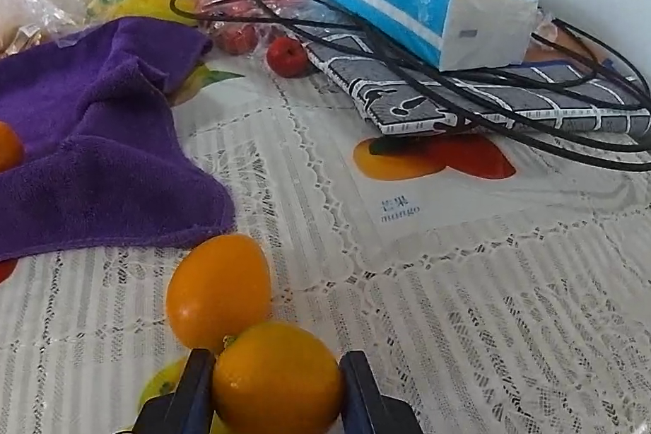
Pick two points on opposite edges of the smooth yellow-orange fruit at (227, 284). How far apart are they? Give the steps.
Real size ≈ 3.6 cm
Opposite edges: (169, 325), (265, 259)
Apparent size = sqrt((265 - 169)^2 + (325 - 259)^2) = 116 px
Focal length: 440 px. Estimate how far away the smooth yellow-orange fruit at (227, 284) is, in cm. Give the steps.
Depth = focal length * real size / apparent size = 440 * 3.6 / 116 = 13.7 cm
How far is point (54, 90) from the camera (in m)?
0.301
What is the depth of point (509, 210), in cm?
16.9
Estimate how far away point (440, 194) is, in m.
0.178
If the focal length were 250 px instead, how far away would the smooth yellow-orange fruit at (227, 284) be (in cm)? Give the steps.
Depth = focal length * real size / apparent size = 250 * 3.6 / 116 = 7.8 cm
